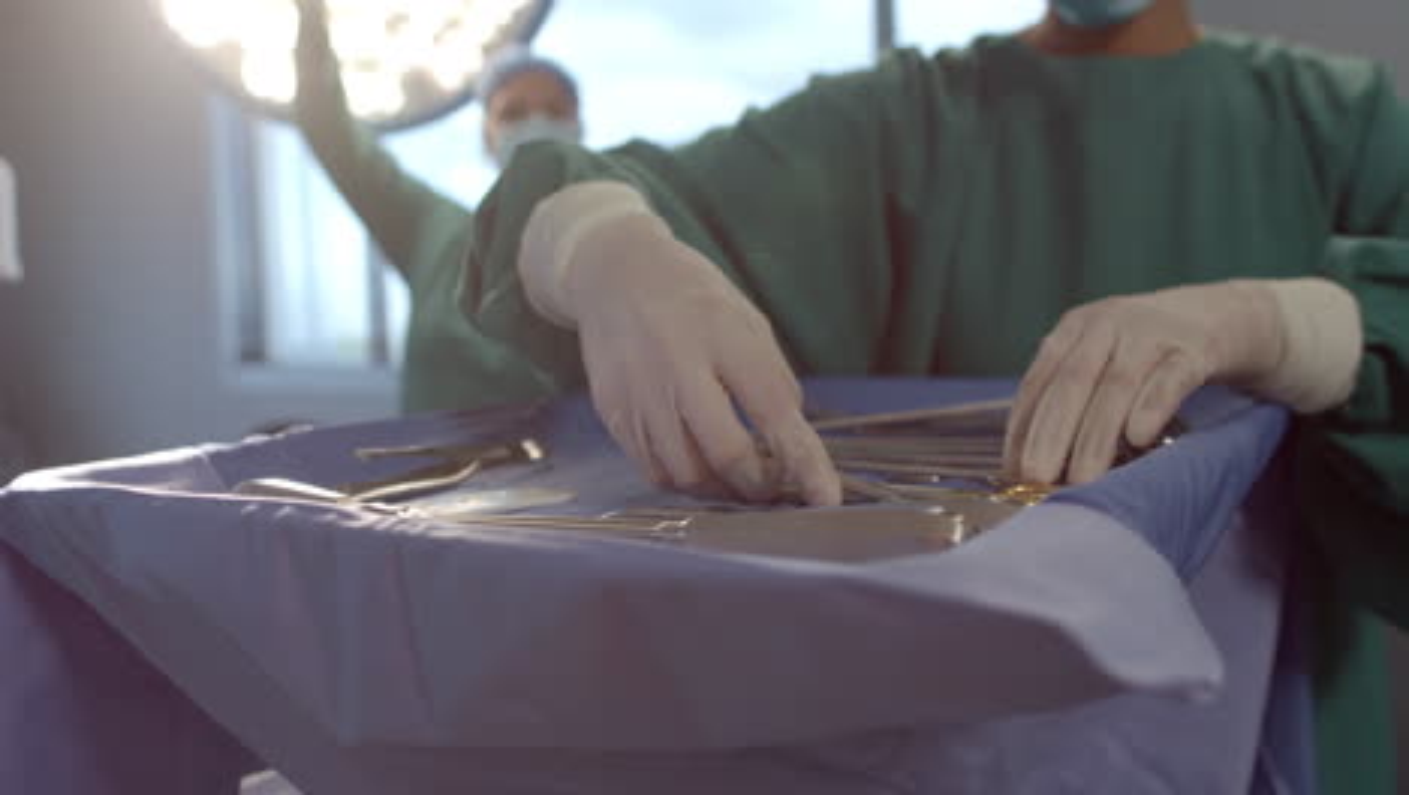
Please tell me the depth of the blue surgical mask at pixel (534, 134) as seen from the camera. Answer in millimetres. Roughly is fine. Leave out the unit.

2184

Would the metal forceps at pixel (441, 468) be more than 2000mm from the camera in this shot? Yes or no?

No

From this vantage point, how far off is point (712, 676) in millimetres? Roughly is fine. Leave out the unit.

614

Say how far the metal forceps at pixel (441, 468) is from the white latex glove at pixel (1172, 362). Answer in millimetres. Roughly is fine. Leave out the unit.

463

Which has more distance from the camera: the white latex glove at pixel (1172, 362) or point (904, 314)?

point (904, 314)

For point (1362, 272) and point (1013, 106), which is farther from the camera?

point (1013, 106)

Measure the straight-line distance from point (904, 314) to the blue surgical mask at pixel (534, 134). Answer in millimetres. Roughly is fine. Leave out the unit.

1020

